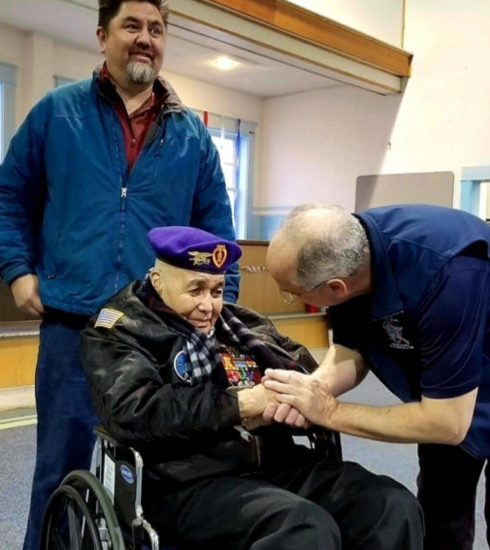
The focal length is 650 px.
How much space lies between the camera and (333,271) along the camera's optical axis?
1.17 m

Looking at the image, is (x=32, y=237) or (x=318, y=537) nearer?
(x=318, y=537)

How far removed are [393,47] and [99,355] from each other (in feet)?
17.9

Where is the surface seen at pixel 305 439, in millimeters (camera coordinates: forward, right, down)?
(3299, 308, 844)

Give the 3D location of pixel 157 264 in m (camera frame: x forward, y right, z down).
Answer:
(1.43, -0.19, -0.02)

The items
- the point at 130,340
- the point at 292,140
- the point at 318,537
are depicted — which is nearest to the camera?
the point at 318,537

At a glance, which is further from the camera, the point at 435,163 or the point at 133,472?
the point at 435,163

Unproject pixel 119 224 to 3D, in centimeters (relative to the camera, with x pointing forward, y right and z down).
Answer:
(160, -31, -13)

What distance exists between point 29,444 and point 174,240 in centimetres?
212

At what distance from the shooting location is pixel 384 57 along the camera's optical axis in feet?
19.5

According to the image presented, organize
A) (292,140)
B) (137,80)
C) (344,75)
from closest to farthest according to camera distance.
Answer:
(137,80) < (344,75) < (292,140)

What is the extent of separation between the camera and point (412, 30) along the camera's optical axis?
6143 mm

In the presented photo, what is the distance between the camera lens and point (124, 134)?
1.65m

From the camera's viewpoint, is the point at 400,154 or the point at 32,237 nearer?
the point at 32,237

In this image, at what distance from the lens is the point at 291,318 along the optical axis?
571 centimetres

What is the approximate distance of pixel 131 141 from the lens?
1.66 m

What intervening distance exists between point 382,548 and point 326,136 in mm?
6454

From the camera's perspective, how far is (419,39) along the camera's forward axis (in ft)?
20.1

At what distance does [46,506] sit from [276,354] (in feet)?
2.16

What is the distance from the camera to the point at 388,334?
1.30 meters

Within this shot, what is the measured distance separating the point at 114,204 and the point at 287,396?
0.67 metres

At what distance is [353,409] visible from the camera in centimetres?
129

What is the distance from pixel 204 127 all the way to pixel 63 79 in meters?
4.81
